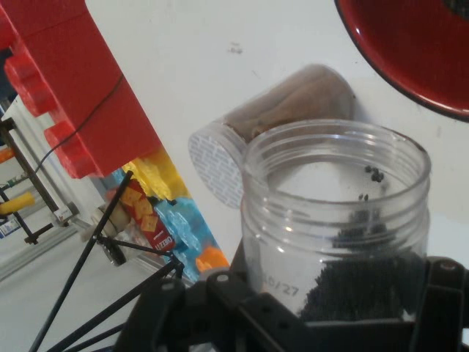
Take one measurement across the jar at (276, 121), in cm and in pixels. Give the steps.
Physical size ≈ 13.0 cm
Endpoints: (203, 181), (337, 73)
Size in the image = √((337 - 203)² + (181 - 73)²) = 172 px
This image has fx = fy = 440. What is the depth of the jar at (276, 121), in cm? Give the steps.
Distance from the camera = focal length × physical size / size in the image = 440 × 13.0 / 172 = 33.3 cm
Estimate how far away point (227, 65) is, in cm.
44.3
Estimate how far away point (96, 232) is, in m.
1.040
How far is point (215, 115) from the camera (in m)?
0.514
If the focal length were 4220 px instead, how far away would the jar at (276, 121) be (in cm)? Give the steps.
Distance from the camera = focal length × physical size / size in the image = 4220 × 13.0 / 172 = 319.0 cm
